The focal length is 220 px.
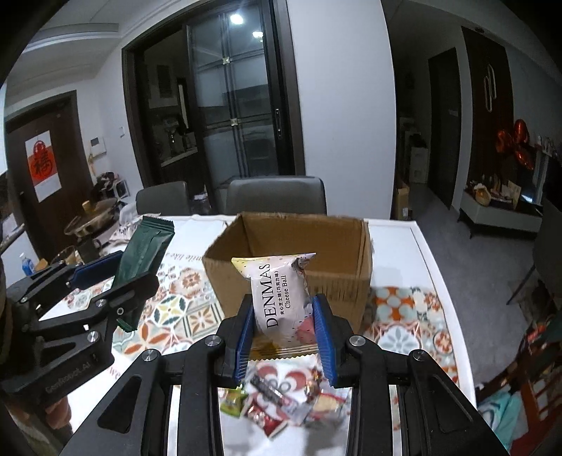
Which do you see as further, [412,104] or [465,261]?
[412,104]

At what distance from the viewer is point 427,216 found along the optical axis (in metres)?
2.055

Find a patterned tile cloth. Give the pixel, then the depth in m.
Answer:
(176,309), 0.412 m

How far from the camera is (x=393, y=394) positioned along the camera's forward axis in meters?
0.202

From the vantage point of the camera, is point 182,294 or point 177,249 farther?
point 177,249

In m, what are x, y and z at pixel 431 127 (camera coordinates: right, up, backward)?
(2.250, 1.753, -2.411)

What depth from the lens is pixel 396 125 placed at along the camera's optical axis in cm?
106.2

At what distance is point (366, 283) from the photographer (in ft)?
0.770

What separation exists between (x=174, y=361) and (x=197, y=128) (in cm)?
181.0

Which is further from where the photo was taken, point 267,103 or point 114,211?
point 267,103

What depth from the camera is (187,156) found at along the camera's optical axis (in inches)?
90.83

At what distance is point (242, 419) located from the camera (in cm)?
22.3

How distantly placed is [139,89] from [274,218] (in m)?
2.152

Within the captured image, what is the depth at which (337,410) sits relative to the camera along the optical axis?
21.9 cm

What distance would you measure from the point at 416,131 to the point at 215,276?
150.28 inches

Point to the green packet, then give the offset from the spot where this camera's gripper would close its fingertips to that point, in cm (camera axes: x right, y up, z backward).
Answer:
(141, 267), offset (-10.4, 1.8, -0.1)

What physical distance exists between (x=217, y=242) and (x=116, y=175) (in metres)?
2.294

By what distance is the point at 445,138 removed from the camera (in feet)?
6.680

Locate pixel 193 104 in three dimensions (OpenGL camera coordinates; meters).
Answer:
(-0.714, 1.083, -1.347)
